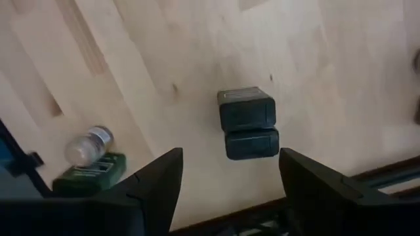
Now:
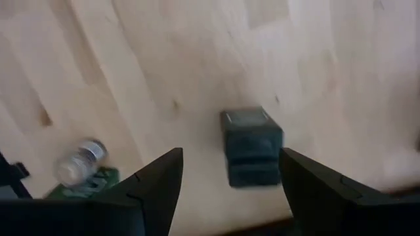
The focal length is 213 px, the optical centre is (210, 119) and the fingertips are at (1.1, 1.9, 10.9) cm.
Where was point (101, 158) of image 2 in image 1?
[108, 143]
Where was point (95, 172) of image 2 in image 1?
[103, 155]
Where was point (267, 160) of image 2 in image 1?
[262, 131]
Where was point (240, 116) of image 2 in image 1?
[234, 92]
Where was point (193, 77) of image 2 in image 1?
[190, 61]
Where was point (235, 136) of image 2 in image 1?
[229, 108]
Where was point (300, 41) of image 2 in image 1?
[290, 20]
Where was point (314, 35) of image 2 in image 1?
[303, 13]
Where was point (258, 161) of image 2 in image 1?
[254, 132]
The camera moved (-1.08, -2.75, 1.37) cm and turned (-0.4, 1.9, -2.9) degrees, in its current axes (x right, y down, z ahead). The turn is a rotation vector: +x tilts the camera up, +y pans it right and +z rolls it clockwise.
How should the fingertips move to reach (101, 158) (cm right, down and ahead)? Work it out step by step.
In image 1: (108, 143)
Lens distortion: small
Corrected for the turn = (108, 143) rotated by (0.4, -1.9, 2.9) degrees = (98, 136)
Shift in y = 136 − 158 = -22 px
Pixels from centre = 136 − 119 = 17 px
Depth = (focal length × move down − pixels from centre × move ahead) / shift = (213 × (-2.75) − 17 × 1.37) / (-22) = (-585.75 − 23.29) / (-22) = -609.04 / (-22) = 27.7 cm
Right of the camera ≈ -14.4 cm
Down from the camera ≈ 5.1 cm
From the fingertips = (right, down, depth) − fingertips = (-14.4, 5.1, 27.7) − (1.1, 1.9, 10.9) = (-15.5, 3.2, 16.8) cm
Between the fingers? no
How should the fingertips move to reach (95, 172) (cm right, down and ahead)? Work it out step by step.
In image 1: (103, 155)
Lens distortion: small
Corrected for the turn = (103, 155) rotated by (0.4, -1.9, 2.9) degrees = (92, 148)
Shift in y = 148 − 172 = -24 px
Pixels from centre = 148 − 119 = 29 px
Depth = (focal length × move down − pixels from centre × move ahead) / shift = (213 × (-2.75) − 29 × 1.37) / (-24) = (-585.75 − 39.73) / (-24) = -625.48 / (-24) = 26.1 cm
Right of the camera ≈ -14.3 cm
Down from the camera ≈ 6.5 cm
From the fingertips = (right, down, depth) − fingertips = (-14.3, 6.5, 26.1) − (1.1, 1.9, 10.9) = (-15.4, 4.6, 15.2) cm
Between the fingers? no
